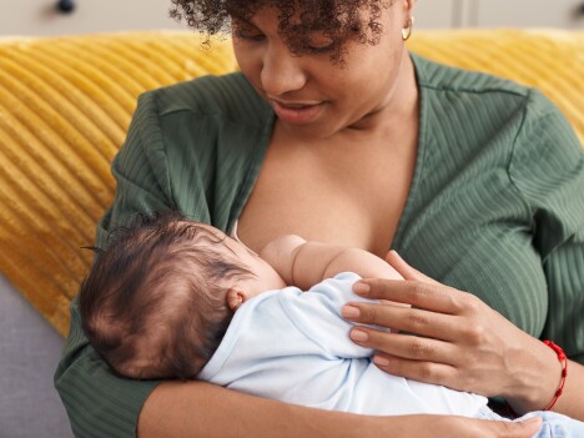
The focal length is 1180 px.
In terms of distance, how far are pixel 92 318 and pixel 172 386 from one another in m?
0.11

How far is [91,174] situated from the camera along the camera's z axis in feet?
5.35

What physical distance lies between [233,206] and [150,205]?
112mm

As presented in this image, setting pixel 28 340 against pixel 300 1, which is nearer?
pixel 300 1

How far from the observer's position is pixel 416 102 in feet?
5.14

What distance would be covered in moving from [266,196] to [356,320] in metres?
0.29

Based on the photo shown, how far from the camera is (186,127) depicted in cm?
148

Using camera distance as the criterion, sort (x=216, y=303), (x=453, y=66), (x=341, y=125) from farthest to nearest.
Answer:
(x=453, y=66), (x=341, y=125), (x=216, y=303)

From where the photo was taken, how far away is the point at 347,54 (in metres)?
1.32

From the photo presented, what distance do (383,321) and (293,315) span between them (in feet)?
0.31

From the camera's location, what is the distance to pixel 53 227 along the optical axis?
1619mm

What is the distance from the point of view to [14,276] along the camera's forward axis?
1.61m

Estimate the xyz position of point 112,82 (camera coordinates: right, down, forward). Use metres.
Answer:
(-0.26, -0.19, 1.70)

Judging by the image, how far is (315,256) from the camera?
4.35ft

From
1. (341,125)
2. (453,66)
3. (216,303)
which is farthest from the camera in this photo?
(453,66)

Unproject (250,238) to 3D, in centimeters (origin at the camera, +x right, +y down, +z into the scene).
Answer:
(-5, 2, 143)

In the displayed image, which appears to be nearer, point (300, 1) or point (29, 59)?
point (300, 1)

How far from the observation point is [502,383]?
1.30m

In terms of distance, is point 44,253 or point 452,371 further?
point 44,253

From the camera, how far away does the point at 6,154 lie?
1625mm

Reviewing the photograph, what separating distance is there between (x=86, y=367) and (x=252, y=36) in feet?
1.34

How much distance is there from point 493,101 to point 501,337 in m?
0.39

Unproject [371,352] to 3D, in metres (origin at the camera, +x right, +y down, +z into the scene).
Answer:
(0.08, 0.14, 1.25)
